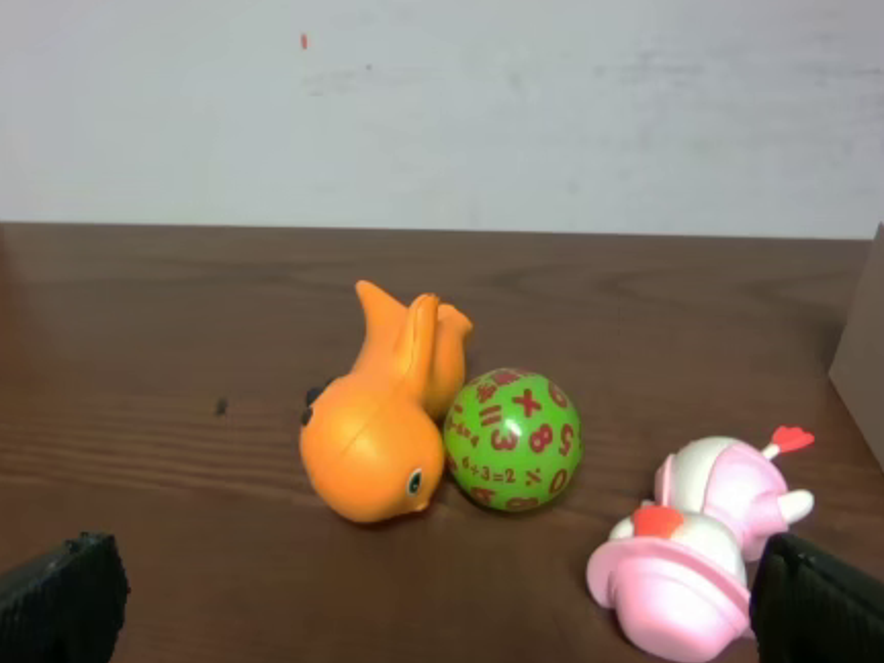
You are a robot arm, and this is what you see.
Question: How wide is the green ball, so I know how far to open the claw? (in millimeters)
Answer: 62 mm.

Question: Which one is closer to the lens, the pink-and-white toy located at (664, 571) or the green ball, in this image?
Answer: The pink-and-white toy.

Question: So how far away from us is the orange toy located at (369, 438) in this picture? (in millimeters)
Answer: 295 mm.

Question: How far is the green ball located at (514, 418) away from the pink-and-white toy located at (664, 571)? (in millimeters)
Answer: 87 mm.

